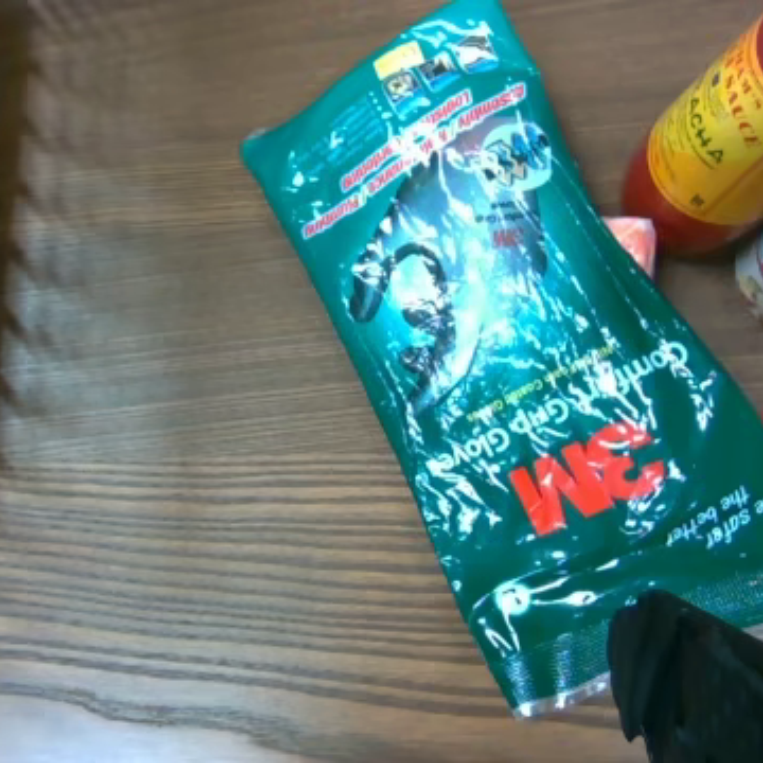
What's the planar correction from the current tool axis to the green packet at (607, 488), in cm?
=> Move 12.2 centimeters right and 8.4 centimeters down.
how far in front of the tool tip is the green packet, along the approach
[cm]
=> 15.5 centimeters from the fingertips.
